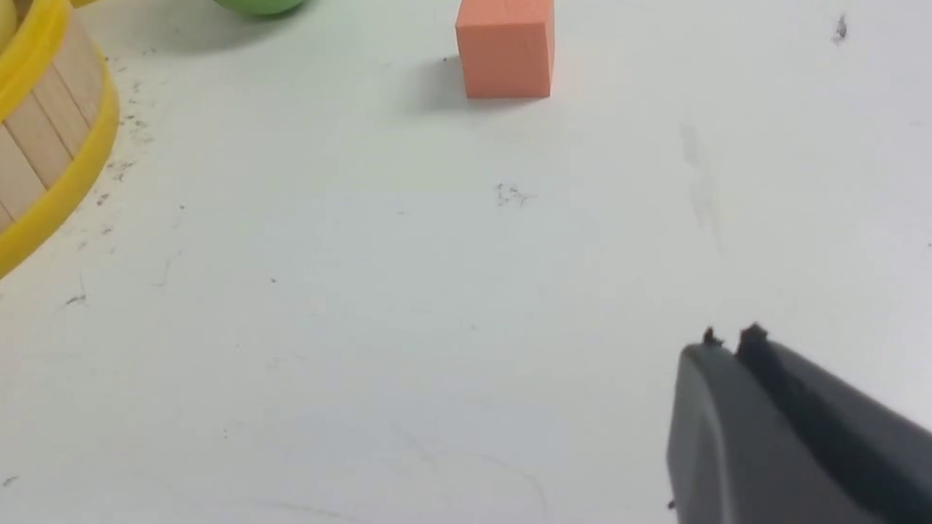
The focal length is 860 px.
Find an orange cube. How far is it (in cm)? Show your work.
Location: (505, 18)
Opposite edges: (457, 37), (553, 35)
Size in pixels = √((553 − 457)² + (37 − 35)²) = 96 px
True size ≈ 3.6 cm
Depth = focal length × true size ÷ size in pixels = 860 × 3.6 ÷ 96 = 32.2 cm
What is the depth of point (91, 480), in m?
0.26
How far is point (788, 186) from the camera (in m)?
0.29
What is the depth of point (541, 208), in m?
0.30
